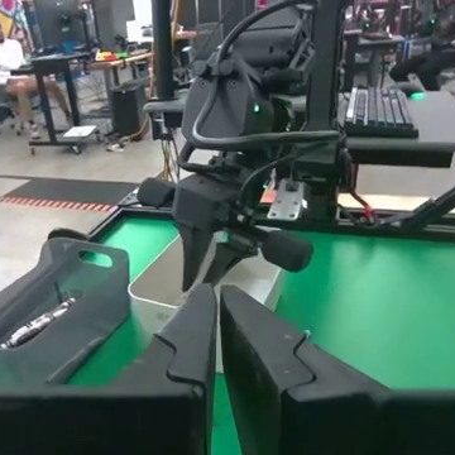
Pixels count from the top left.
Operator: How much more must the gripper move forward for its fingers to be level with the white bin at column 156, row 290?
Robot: 0.341 m
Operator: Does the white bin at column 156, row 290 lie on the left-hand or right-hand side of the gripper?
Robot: Left
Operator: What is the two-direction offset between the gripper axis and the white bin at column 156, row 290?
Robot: Left 0.041 m, down 0.178 m
